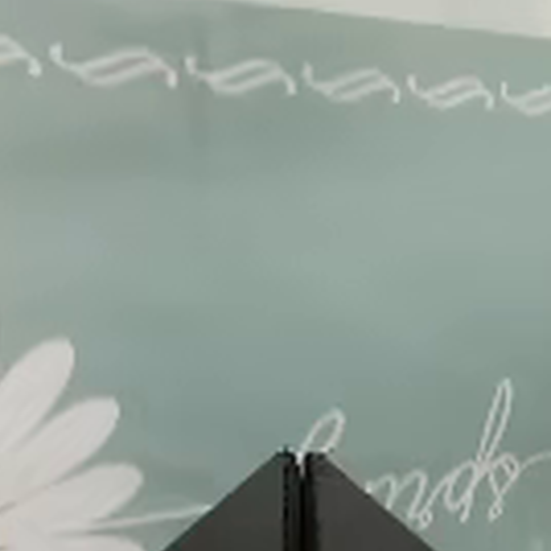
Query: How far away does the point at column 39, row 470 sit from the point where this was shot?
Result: 9.8 inches
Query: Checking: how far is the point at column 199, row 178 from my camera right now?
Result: 10.5 inches
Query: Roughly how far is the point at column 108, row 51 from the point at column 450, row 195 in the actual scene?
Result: 4.4 inches
